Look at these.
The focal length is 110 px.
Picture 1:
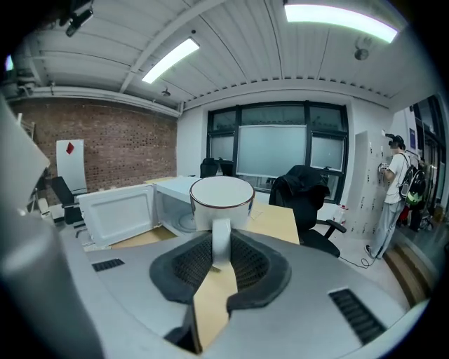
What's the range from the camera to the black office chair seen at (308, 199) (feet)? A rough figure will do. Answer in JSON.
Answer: {"result_ft": 3}
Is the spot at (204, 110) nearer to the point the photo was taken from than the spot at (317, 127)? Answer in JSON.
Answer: {"result": false}
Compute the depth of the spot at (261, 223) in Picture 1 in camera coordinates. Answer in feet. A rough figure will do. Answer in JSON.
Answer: {"result_ft": 2}
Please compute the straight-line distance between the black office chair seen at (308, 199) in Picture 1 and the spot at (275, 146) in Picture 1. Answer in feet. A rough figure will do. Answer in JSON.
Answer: {"result_ft": 6}
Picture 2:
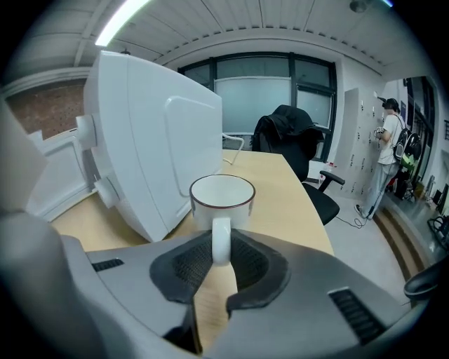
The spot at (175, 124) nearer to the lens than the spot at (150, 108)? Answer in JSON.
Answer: {"result": false}
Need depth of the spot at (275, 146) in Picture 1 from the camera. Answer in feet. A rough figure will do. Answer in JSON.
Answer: {"result_ft": 8}
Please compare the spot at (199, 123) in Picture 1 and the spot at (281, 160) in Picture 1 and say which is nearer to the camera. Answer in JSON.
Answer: {"result": "spot at (281, 160) in Picture 1"}
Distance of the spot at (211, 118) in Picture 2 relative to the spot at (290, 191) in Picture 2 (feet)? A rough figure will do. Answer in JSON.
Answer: {"result_ft": 1}
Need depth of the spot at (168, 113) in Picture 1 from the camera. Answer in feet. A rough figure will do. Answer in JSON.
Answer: {"result_ft": 9}
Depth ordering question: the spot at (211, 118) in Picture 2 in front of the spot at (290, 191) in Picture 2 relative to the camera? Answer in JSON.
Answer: {"result": true}
